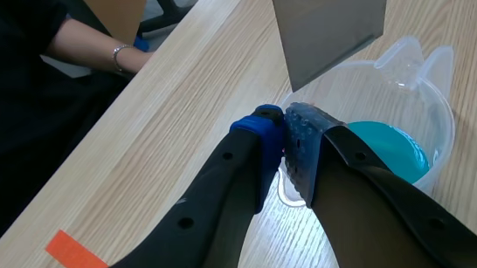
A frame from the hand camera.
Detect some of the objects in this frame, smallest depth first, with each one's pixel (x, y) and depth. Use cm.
- clear plastic bowl: [404, 91], 20.1 cm
- teal round object: [400, 152], 22.3 cm

